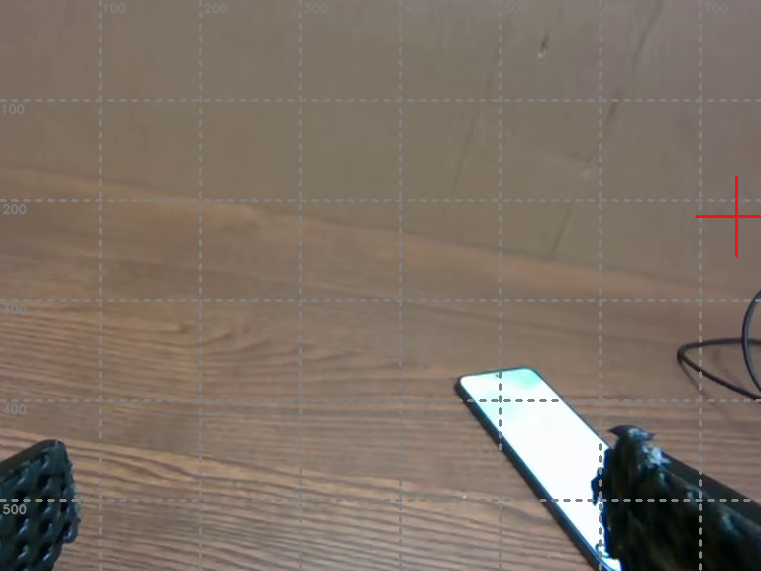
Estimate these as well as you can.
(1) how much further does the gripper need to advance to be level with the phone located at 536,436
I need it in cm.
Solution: 19.8 cm
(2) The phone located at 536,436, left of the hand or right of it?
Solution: right
